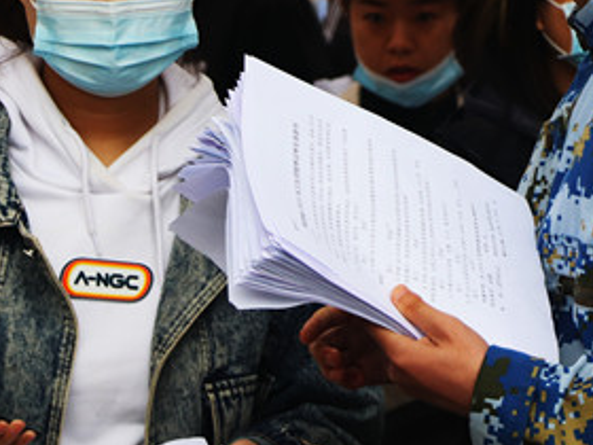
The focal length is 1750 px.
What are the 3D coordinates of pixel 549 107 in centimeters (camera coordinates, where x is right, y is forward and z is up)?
(55, 377, 25)

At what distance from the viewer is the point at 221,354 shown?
2.55m

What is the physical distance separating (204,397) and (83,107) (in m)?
0.51

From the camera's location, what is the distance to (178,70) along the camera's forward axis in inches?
111

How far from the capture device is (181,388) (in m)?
2.51

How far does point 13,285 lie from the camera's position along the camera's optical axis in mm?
2502

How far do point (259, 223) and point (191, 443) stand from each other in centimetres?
59

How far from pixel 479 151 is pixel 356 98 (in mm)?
917

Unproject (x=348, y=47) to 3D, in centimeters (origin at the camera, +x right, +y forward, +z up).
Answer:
(19, 632, 63)

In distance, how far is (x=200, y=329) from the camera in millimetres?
2532

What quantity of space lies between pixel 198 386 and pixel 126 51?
51 centimetres

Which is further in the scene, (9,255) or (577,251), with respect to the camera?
(9,255)

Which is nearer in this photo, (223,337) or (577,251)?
(577,251)

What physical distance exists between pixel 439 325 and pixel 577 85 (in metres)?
0.45

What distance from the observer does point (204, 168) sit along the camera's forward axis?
209cm

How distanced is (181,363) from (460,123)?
1459 millimetres

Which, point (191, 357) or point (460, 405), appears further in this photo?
point (191, 357)

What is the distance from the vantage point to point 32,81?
2706 mm

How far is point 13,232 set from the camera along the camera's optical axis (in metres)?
2.51

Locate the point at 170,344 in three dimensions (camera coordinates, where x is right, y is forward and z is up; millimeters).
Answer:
(-176, 2489, -171)

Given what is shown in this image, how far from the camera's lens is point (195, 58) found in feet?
9.72
